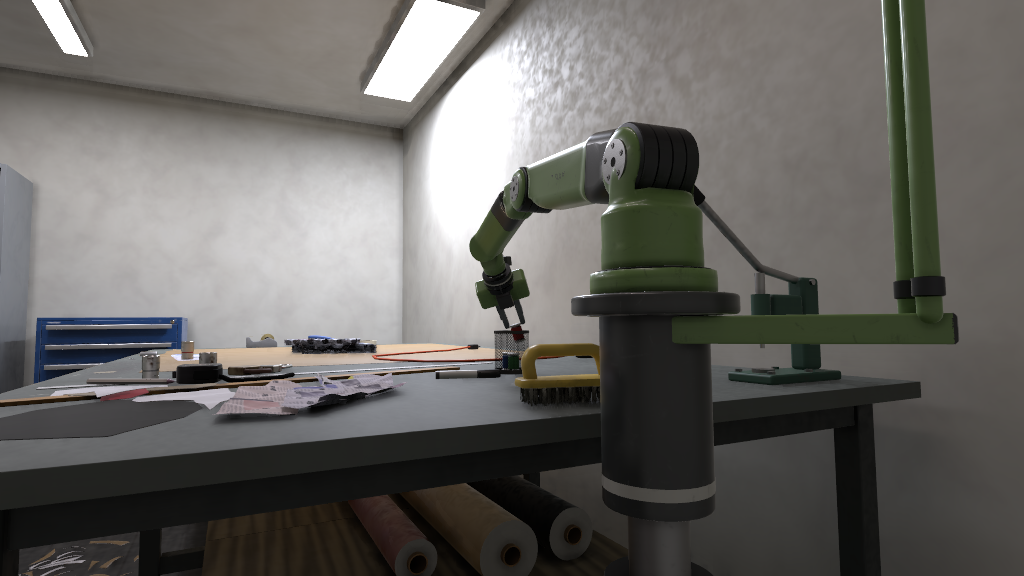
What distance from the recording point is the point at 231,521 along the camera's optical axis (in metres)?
1.823

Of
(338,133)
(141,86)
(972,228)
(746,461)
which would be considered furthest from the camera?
(338,133)

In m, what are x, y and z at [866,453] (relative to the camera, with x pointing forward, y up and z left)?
(1.025, -0.308, -0.660)

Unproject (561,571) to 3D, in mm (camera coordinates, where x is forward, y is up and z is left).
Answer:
(1434, -738, -129)

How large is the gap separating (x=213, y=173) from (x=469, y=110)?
6.393ft

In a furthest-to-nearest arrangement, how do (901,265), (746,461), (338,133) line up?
(338,133)
(746,461)
(901,265)

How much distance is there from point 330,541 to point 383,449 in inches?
50.94

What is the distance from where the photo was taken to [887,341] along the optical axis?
18.32 inches

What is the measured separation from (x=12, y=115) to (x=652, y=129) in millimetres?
4336

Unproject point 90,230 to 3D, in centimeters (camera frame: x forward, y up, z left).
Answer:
(349.7, 36.5, 267.5)

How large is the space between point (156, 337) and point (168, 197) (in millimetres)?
1039

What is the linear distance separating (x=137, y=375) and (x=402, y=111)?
3.198 m

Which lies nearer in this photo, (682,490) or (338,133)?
(682,490)

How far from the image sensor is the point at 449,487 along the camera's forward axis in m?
1.663

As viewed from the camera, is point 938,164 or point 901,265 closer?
point 901,265

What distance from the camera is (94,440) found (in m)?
0.553

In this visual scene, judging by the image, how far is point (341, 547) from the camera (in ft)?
5.254

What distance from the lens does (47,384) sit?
1105mm

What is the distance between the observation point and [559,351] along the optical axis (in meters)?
0.781

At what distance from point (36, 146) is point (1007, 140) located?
14.952 feet

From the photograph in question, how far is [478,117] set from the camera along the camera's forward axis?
3.080 m

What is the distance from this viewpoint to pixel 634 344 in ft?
1.733

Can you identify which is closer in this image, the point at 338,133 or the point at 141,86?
the point at 141,86
